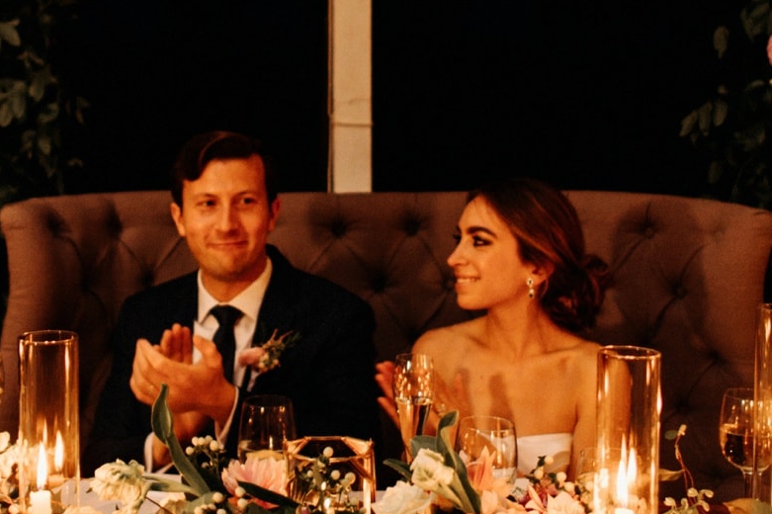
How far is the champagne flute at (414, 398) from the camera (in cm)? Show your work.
Opposite edges: (410, 353), (410, 443)
Actual span ≈ 15.1 cm
Span in pixels = 443 - 353 = 90 px
Focal length ≈ 1390 px
Distance = focal length * actual span / span in pixels = 1390 * 15.1 / 90 = 233.2 cm
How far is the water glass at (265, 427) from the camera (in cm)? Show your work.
Opposite edges: (278, 394), (278, 458)
Actual span ≈ 8.7 cm
Span in pixels = 458 - 394 = 64 px
Distance = focal length * actual span / span in pixels = 1390 * 8.7 / 64 = 189.0 cm
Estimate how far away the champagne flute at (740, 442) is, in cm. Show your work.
Opposite edges: (724, 391), (753, 496)
Actual span ≈ 16.9 cm
Span in pixels = sqrt((753 - 724)^2 + (496 - 391)^2) = 109 px
Distance = focal length * actual span / span in pixels = 1390 * 16.9 / 109 = 215.5 cm
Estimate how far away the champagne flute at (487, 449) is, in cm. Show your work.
Opposite edges: (493, 416), (493, 477)
Actual span ≈ 8.1 cm
Span in pixels = 477 - 416 = 61 px
Distance = focal length * actual span / span in pixels = 1390 * 8.1 / 61 = 184.6 cm
